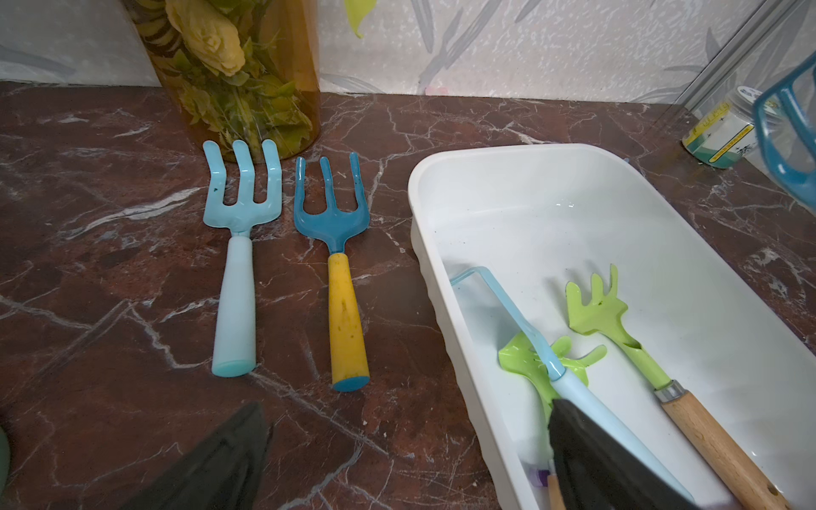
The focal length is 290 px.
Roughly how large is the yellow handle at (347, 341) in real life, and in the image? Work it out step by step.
True size ≈ 10.1 cm
Edge pixels: (342, 253), (351, 390)
Apparent size = √((351 - 342)² + (390 - 253)²) = 137 px
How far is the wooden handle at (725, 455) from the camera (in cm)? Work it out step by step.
True size ≈ 2.4 cm
Edge pixels: (712, 467), (738, 445)
Apparent size = √((738 - 712)² + (467 - 445)²) = 34 px
Distance from the camera = focal length × true size / apparent size = 290 × 2.4 / 34 = 20.5 cm
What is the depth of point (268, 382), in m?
0.200
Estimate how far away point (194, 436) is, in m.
0.177
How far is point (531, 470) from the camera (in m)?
0.195
